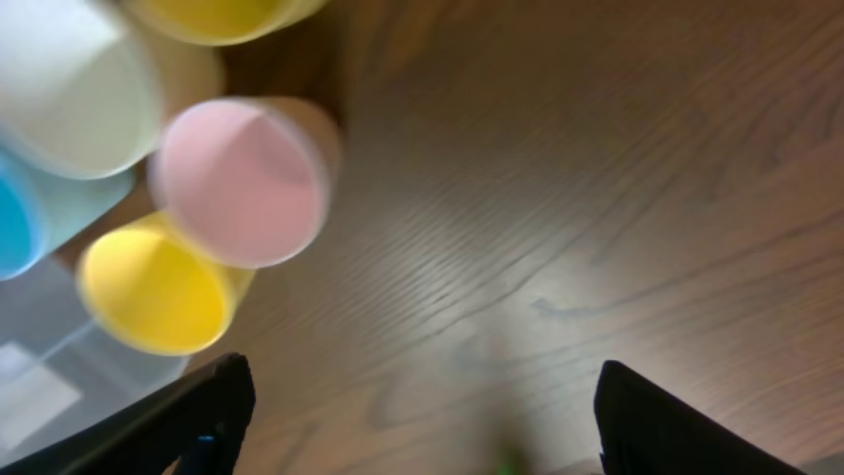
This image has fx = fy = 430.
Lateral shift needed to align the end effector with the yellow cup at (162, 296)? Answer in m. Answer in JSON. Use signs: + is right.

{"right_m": -0.138}

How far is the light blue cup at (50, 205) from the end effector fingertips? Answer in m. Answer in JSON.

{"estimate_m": 0.212}

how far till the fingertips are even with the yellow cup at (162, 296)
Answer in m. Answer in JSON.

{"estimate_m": 0.122}

